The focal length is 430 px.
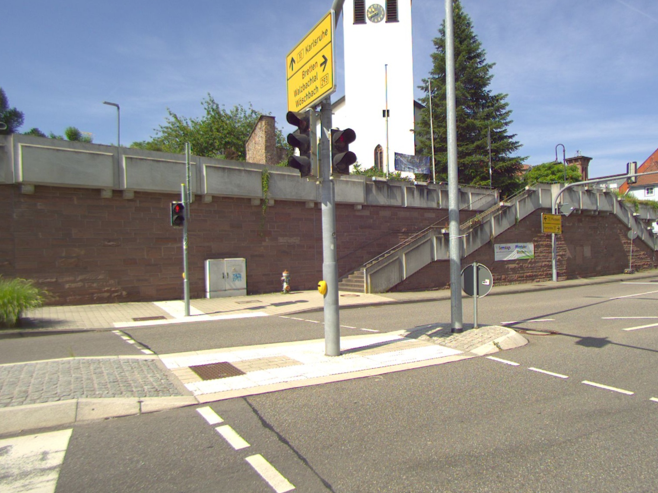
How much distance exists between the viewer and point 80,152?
12.8m

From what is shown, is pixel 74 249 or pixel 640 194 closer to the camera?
pixel 74 249

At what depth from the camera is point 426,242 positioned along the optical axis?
18.0 meters

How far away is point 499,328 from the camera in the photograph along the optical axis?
23.7ft

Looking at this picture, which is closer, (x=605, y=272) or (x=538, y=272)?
(x=538, y=272)

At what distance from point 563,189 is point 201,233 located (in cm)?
1991

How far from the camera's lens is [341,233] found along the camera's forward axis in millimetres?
19144

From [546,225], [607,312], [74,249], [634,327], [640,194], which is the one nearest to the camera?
[634,327]

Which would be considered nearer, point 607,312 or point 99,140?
point 607,312

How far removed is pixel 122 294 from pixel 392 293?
8.99 metres

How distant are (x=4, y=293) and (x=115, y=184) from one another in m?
4.92

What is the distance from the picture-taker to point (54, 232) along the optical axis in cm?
1271

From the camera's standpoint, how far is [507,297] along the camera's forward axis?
14.8 meters

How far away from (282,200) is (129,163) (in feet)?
19.0

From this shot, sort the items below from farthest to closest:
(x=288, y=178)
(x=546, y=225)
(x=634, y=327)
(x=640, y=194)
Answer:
1. (x=640, y=194)
2. (x=546, y=225)
3. (x=288, y=178)
4. (x=634, y=327)

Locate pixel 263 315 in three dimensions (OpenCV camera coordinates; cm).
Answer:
(-164, 168, 1077)

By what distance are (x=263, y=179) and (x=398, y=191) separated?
7.35 metres

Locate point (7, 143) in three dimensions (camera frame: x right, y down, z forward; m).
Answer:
(-8.68, -2.66, 12.01)

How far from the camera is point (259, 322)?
30.7ft

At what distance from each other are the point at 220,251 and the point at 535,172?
29850 mm

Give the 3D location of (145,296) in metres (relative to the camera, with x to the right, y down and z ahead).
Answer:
(-5.95, 1.58, 14.13)

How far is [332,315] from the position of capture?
6.14 meters

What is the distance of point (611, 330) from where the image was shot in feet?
25.3
